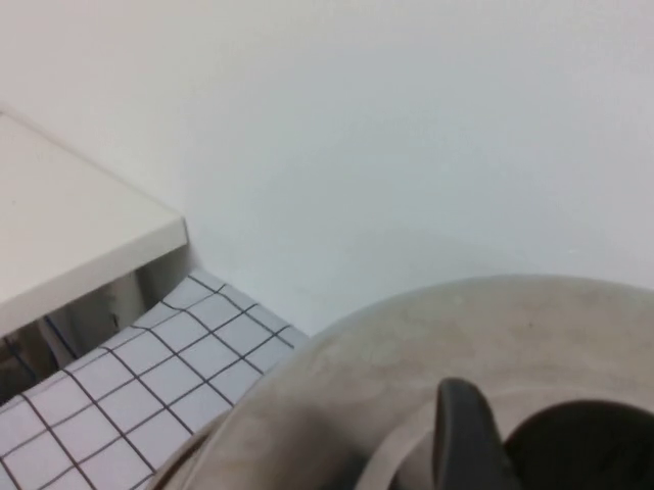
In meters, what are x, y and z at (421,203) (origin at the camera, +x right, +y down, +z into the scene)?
(0.066, -0.038, 0.427)

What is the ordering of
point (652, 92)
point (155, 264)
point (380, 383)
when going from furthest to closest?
1. point (155, 264)
2. point (652, 92)
3. point (380, 383)

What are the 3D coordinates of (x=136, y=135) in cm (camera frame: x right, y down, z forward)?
(-20.8, -13.6, 68.9)

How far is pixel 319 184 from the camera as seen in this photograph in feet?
1.634

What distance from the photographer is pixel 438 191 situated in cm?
41.2

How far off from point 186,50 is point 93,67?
0.647ft

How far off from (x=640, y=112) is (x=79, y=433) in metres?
0.472

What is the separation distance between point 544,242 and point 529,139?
0.063 meters

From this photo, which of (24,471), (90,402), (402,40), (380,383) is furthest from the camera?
(90,402)

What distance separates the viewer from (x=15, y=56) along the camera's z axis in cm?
84.3

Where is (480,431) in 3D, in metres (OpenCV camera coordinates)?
(0.023, 0.026, 0.093)

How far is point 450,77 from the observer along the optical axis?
369mm

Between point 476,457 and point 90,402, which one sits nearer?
point 476,457

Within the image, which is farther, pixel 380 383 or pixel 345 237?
pixel 345 237

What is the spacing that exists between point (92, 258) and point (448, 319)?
1.688 ft

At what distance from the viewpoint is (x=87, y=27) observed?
664mm

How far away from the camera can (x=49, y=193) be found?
74.2 centimetres

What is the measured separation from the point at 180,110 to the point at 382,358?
1.565 ft

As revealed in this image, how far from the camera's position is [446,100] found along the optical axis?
1.240 feet

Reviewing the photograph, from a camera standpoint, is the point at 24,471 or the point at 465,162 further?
the point at 24,471

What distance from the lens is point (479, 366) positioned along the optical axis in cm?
17.6

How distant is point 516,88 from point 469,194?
7.5cm

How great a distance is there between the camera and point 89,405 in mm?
546
